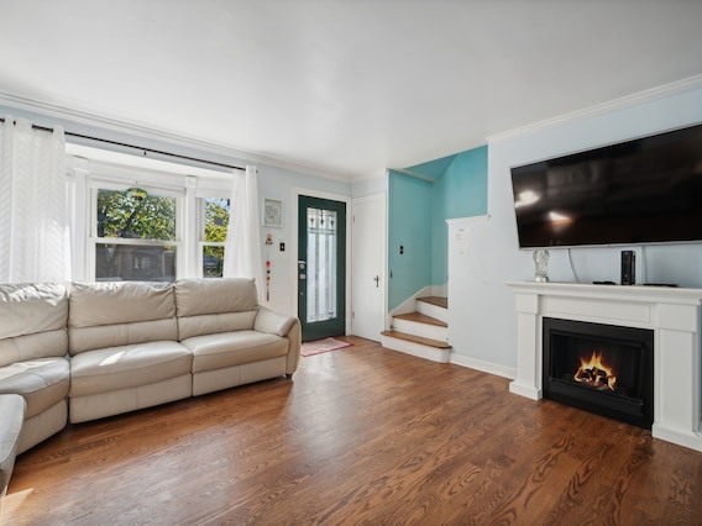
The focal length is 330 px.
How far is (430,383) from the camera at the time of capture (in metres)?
3.19

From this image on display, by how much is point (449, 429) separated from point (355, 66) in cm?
255

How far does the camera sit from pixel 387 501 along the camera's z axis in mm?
1603

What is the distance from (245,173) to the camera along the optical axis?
3859 mm

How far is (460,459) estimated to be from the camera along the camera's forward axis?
197 centimetres

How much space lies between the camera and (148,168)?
3.49m

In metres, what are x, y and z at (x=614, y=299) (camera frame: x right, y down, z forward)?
(1.95, 0.27, 2.55)

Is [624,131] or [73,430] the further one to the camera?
[624,131]

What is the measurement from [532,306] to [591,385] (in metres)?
0.72

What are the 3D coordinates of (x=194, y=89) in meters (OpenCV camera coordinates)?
(-1.20, -1.33, 2.46)

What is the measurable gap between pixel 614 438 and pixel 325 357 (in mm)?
2627

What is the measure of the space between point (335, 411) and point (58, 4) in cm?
297

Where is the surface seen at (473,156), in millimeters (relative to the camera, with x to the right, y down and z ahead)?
(1686, -1480, 4652)

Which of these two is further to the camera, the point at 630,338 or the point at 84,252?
the point at 84,252

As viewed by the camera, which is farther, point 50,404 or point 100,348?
point 100,348

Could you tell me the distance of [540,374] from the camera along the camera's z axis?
295 cm

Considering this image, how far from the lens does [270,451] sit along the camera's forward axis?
1.99 metres

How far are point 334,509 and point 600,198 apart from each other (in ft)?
9.43

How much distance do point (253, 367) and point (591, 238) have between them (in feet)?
10.1

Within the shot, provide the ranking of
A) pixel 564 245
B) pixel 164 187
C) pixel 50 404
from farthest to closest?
1. pixel 164 187
2. pixel 564 245
3. pixel 50 404

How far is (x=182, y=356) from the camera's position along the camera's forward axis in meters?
2.56

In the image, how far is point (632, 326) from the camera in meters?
2.50

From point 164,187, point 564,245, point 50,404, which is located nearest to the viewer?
point 50,404
